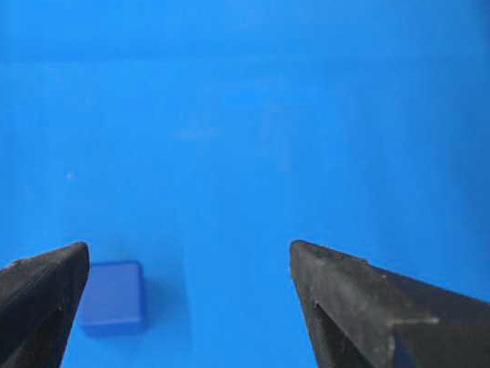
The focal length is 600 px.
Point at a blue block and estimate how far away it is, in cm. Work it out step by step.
Pixel: (113, 302)
Edge pixels: (109, 263), (114, 334)
Size in pixels = √((114 − 109)² + (334 − 263)²) = 71 px
True size ≈ 4.7 cm
Depth = focal length × true size ÷ size in pixels = 600 × 4.7 ÷ 71 = 39.7 cm
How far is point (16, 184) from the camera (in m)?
0.436
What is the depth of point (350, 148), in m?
0.459
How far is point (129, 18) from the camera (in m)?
0.487
